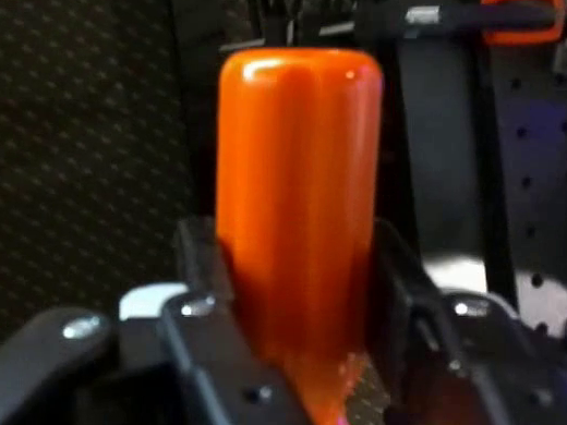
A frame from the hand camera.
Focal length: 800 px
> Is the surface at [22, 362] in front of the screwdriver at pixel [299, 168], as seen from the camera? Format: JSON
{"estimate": true}
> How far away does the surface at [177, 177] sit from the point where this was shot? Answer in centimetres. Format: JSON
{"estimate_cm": 110.9}
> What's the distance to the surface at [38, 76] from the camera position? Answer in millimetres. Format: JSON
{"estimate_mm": 1039}
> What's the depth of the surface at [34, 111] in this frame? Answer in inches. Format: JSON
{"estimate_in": 40.9}
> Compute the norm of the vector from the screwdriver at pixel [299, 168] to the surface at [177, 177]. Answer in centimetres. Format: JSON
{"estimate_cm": 97.9}
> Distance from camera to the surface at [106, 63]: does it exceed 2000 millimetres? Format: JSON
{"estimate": false}
